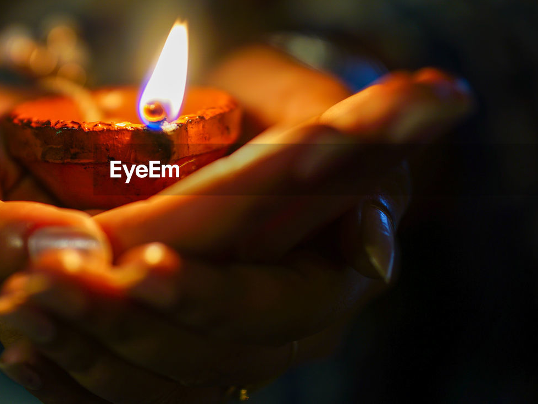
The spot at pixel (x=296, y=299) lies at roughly 15 cm from the camera.
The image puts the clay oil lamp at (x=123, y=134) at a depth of 16 cm.
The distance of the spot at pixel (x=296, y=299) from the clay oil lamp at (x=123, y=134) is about 6 cm.
